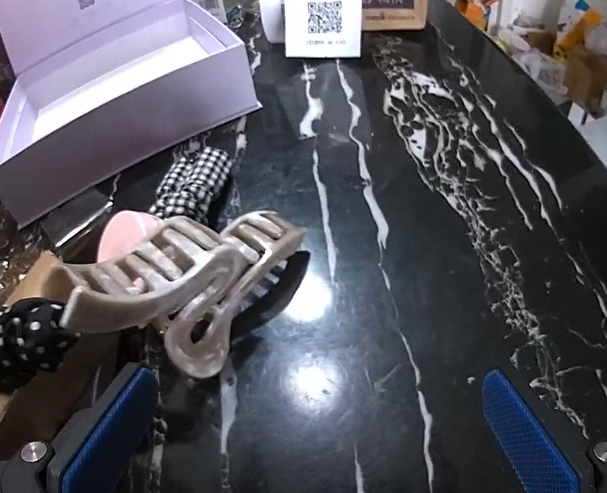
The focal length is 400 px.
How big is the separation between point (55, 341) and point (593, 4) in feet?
7.212

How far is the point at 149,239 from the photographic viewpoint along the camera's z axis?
158 millimetres

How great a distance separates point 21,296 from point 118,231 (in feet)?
0.224

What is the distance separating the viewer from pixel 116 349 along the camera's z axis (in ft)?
0.619

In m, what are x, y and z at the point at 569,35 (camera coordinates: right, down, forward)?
(1.303, -1.055, 1.423)

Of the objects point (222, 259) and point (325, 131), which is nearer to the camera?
point (222, 259)

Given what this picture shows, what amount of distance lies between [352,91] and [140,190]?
0.600ft

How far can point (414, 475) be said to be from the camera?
13.7 cm

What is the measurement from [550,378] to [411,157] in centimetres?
16.0

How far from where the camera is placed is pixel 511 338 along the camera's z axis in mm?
166

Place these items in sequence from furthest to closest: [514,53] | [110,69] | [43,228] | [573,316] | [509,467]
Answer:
[514,53] > [110,69] > [43,228] > [573,316] > [509,467]

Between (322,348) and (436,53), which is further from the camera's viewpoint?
(436,53)

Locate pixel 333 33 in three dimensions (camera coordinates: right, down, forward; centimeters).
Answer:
(2.6, -19.7, 32.9)

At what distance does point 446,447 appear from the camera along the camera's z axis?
0.142 metres

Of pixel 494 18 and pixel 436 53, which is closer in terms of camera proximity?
pixel 436 53

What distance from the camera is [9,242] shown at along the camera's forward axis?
0.842 ft

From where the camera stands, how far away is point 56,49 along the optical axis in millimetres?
354

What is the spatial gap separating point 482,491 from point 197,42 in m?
0.479

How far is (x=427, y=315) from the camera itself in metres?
0.181

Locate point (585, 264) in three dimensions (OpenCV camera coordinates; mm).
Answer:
(159, 10, 182)

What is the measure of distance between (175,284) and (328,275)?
86mm

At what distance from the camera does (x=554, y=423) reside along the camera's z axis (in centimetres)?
7.2

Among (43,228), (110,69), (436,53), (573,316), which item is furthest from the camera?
(110,69)
